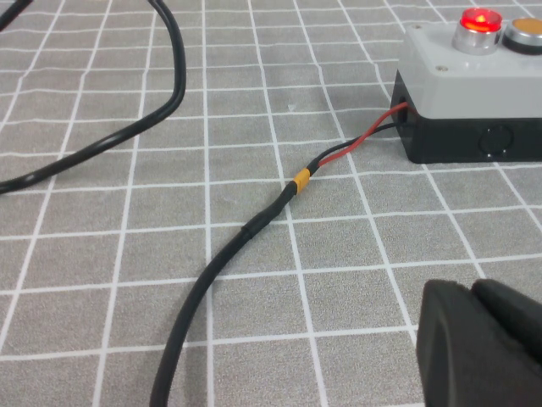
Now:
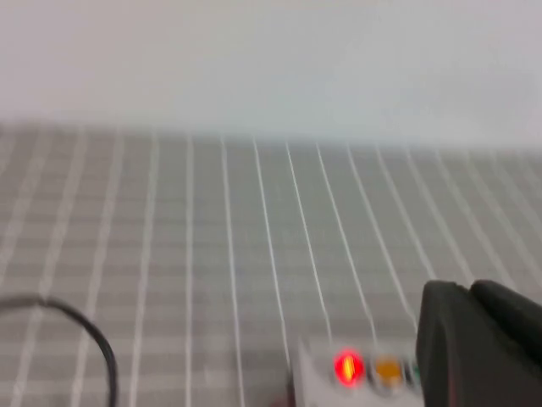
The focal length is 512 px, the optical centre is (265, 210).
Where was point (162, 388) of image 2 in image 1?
[237, 115]
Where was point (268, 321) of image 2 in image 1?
[357, 69]
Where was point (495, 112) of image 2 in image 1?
out of view
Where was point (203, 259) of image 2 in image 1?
[273, 30]
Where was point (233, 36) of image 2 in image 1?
out of view
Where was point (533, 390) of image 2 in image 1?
on the gripper
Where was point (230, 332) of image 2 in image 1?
[313, 77]
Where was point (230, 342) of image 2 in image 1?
[314, 84]
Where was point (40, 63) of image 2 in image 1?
out of view
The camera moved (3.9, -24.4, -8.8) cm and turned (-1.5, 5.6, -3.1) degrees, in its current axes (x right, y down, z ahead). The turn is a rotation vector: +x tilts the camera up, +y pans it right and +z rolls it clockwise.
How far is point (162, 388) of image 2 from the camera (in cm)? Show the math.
In image 1: (237, 115)
Lens distortion: small
With the camera's turn undone = (237, 115) rotated by (1.5, -5.6, 3.1) degrees = (192, 97)
Parallax in y = 97 - 388 = -291 px
Pixels from centre = 97 - 210 = -113 px
Depth = (focal length · move down - pixels from centre · move ahead) / parallax = (512 · (-24.4) - (-113) · (-8.8)) / (-291) = (-12492.8 - 994.4) / (-291) = -13487.2 / (-291) = 46.3 cm
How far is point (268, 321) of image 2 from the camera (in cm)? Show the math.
In image 1: (357, 69)
Lens distortion: small
With the camera's turn undone = (357, 69) rotated by (1.5, -5.6, 3.1) degrees = (314, 60)
Parallax in y = 60 - 321 = -261 px
Pixels from centre = 60 - 210 = -150 px
Depth = (focal length · move down - pixels from centre · move ahead) / parallax = (512 · (-24.4) - (-150) · (-8.8)) / (-261) = (-12492.8 - 1320) / (-261) = -13812.8 / (-261) = 52.9 cm
